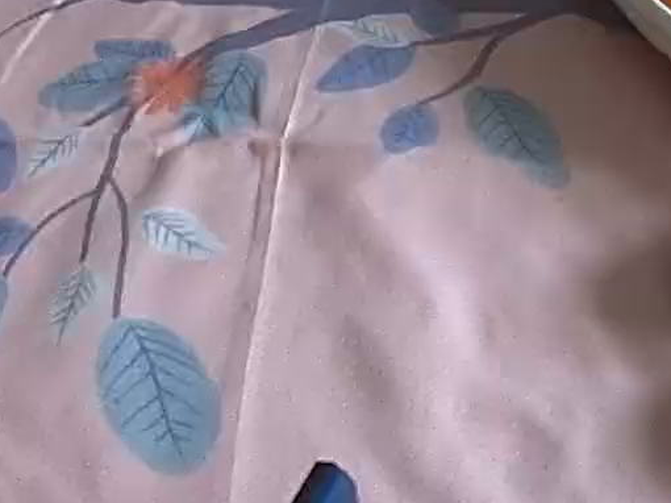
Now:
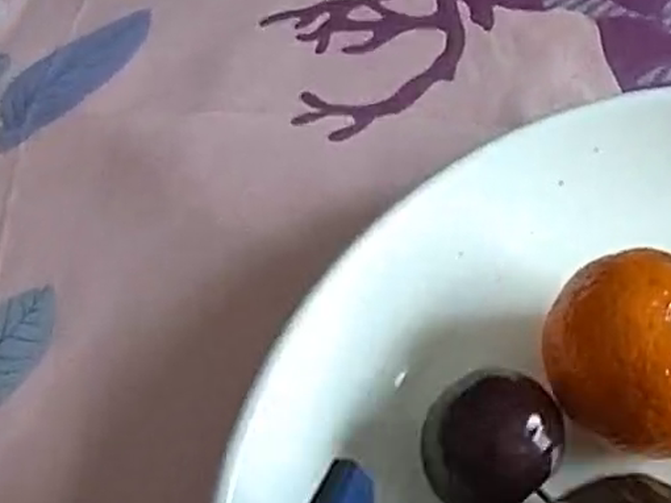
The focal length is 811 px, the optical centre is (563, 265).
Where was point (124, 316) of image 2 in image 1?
out of view
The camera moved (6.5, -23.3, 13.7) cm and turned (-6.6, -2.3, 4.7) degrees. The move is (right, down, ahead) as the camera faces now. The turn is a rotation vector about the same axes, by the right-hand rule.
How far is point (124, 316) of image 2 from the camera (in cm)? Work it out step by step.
Match in image 1: out of view, so can't triangulate
Estimated depth ≈ 18.6 cm
